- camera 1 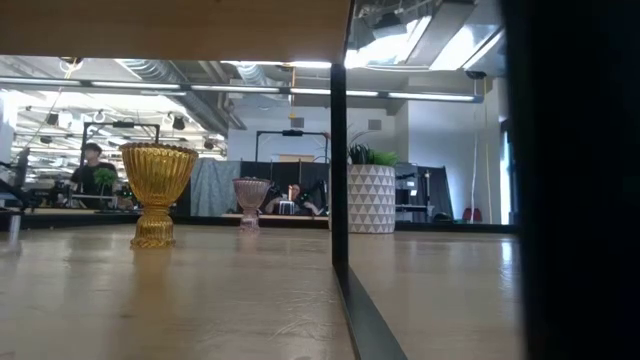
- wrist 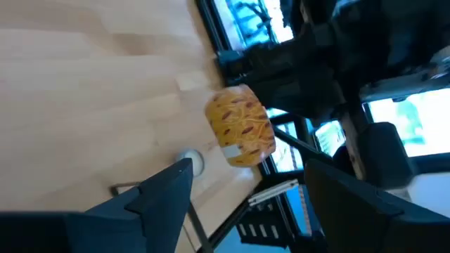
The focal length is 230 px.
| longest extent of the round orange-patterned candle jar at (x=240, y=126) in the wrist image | 5.8 cm |
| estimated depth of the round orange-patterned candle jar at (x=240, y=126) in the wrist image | 15.0 cm |
